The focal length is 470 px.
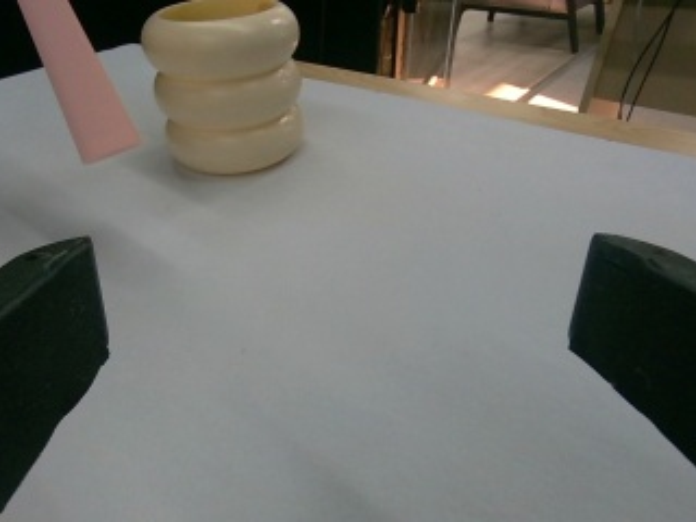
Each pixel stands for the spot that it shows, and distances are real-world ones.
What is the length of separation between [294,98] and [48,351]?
0.280 m

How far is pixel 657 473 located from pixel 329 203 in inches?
8.07

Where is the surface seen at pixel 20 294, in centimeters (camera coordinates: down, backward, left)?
(0.5, -6.3, 4.7)

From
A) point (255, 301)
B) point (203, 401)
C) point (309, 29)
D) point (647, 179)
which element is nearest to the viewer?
point (203, 401)

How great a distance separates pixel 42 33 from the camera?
0.225m

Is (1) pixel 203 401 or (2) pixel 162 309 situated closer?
(1) pixel 203 401

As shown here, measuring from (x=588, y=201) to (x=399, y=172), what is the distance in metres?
0.117

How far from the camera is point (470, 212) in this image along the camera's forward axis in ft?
0.952

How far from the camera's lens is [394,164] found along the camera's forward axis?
34.1 cm

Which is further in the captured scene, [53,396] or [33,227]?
[33,227]

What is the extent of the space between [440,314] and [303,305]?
0.063 metres

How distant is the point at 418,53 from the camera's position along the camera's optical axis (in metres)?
1.750

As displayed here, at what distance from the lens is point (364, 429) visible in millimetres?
173

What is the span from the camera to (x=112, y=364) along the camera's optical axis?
19.5cm

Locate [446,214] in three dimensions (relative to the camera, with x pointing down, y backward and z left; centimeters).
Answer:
(-2.8, -28.8, -5.8)

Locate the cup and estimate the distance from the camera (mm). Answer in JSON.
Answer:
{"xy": [225, 88], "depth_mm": 289}

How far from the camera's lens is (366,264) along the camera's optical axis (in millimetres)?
250

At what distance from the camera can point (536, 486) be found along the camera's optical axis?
15.9cm
